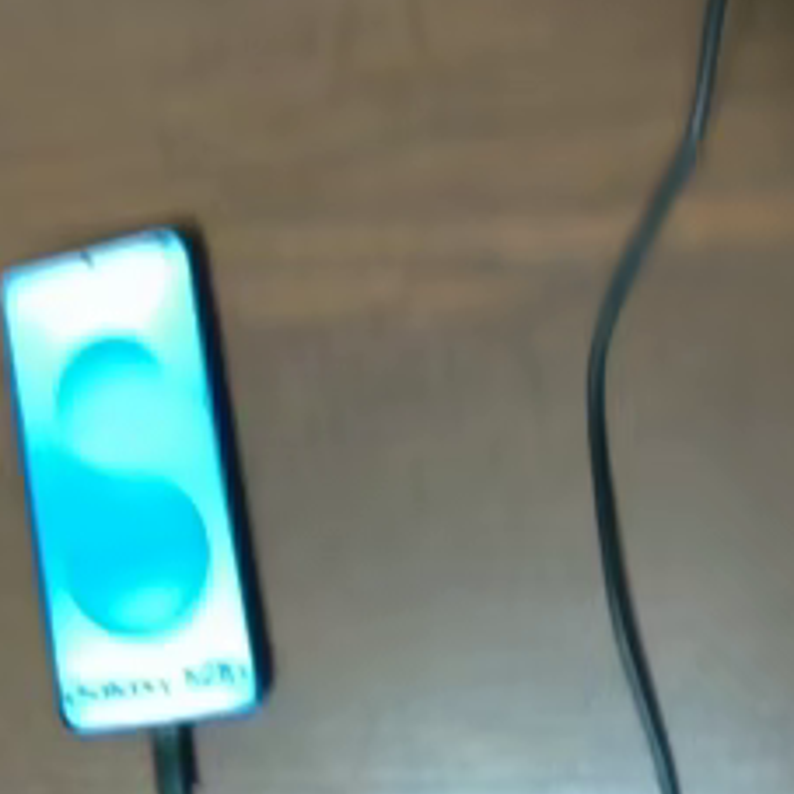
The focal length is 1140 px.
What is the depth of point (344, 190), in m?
0.368
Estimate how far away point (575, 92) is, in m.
0.352
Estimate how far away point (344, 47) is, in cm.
37.1
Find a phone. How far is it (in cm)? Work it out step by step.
Pixel: (148, 589)
Edges: (95, 247), (169, 721)
Span in pixels = √((169 - 95)² + (721 - 247)²) = 480 px
True span ≈ 15.8 cm
Distance = focal length × true span / span in pixels = 1140 × 15.8 / 480 = 37.5 cm
